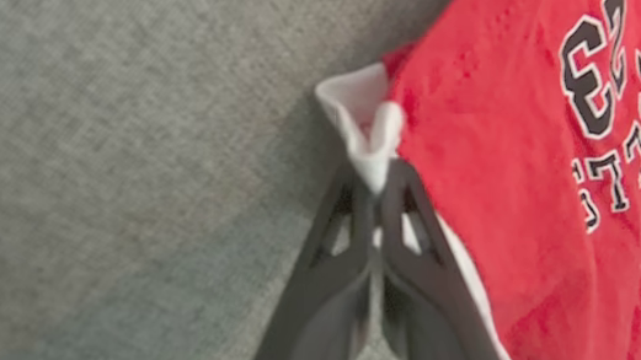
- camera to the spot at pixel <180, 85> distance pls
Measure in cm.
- Roughly 7.9 cm
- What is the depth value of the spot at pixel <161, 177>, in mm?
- Roughly 82 mm
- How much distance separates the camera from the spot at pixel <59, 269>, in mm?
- Roughly 79 mm
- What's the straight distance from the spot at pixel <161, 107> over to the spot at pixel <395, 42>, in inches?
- Roughly 1.7 in
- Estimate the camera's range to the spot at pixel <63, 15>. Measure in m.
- Roughly 0.067 m
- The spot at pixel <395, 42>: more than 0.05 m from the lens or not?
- Yes
